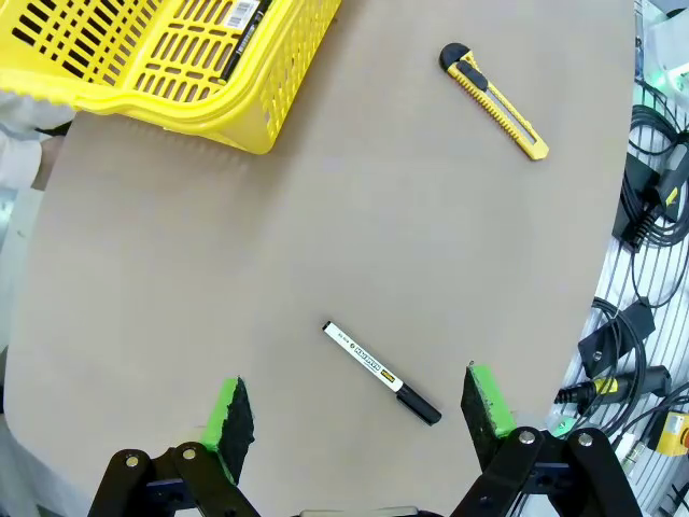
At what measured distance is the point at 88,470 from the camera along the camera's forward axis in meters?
0.34

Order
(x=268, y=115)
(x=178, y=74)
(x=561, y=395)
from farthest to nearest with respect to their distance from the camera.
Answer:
1. (x=561, y=395)
2. (x=178, y=74)
3. (x=268, y=115)

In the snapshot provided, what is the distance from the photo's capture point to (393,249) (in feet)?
1.13

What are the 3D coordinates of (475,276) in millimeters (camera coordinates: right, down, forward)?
(121, 13, 343)

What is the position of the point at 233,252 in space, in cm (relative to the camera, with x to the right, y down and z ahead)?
(-9.9, -0.9, 34.3)

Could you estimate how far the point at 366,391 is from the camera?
1.119ft

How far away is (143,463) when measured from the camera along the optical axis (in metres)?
0.08

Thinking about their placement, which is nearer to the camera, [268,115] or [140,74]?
[268,115]

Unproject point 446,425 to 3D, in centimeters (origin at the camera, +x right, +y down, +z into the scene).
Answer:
(9.9, 15.6, 34.0)

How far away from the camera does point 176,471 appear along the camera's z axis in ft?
0.28

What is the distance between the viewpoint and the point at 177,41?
13.34 inches

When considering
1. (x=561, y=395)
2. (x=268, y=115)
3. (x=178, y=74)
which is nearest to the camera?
(x=268, y=115)

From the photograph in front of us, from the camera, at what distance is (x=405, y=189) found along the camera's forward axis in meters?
0.34

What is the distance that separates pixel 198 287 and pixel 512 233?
29.8 cm

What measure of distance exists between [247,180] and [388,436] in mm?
272

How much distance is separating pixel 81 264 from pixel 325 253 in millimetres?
257

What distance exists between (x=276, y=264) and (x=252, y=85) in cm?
20.2

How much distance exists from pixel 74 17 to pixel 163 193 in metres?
0.20

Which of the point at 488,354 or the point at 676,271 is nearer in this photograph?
the point at 488,354

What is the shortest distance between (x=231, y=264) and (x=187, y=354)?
97mm

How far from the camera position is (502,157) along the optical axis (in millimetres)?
344

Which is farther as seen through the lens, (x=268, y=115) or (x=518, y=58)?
(x=518, y=58)

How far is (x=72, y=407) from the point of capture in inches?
13.44
